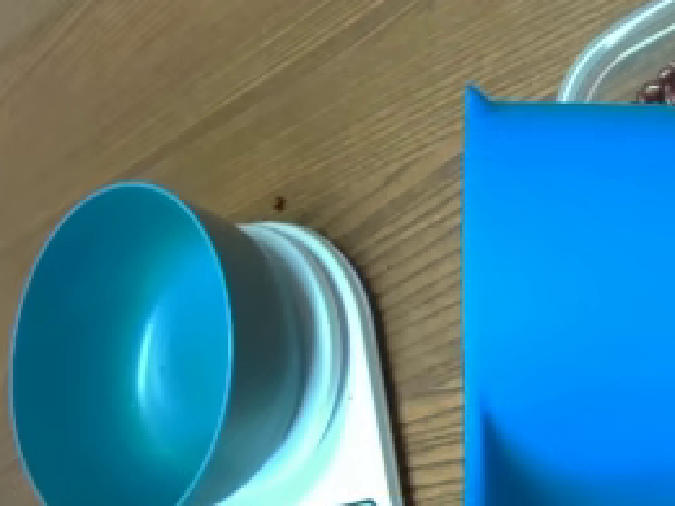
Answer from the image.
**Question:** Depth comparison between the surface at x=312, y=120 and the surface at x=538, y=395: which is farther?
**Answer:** surface at x=312, y=120

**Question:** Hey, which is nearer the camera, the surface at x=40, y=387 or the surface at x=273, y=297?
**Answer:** surface at x=273, y=297

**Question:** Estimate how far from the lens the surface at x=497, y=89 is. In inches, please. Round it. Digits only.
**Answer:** 16

